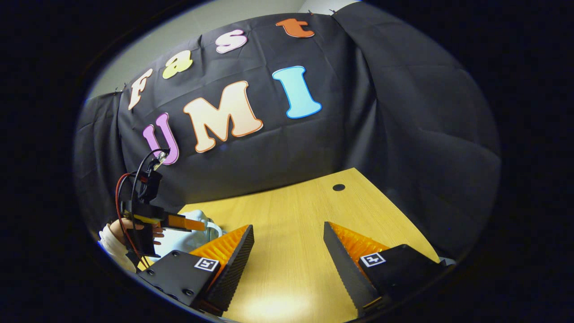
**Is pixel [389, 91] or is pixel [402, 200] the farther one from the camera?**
Pixel [402, 200].

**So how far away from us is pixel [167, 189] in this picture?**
0.691 metres.

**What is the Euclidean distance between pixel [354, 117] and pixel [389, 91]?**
0.277 metres.

